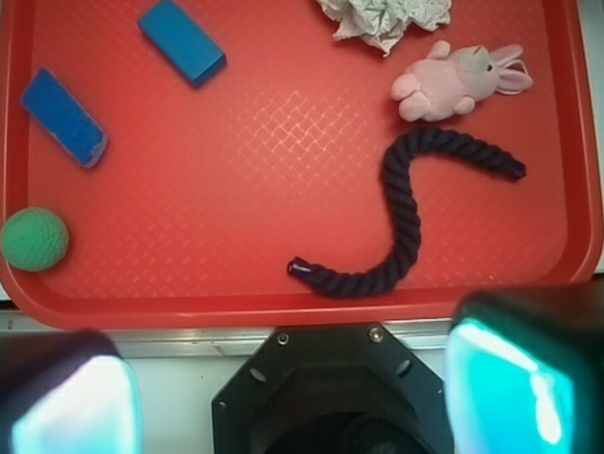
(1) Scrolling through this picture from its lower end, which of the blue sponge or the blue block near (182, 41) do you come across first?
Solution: the blue sponge
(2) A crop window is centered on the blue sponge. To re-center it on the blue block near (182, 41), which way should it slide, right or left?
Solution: right
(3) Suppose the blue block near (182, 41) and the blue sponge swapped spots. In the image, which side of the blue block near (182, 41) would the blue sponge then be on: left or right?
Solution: right
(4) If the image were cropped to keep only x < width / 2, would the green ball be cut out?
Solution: no
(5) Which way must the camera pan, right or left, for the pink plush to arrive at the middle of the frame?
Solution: right
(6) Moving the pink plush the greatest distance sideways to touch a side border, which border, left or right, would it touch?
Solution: left
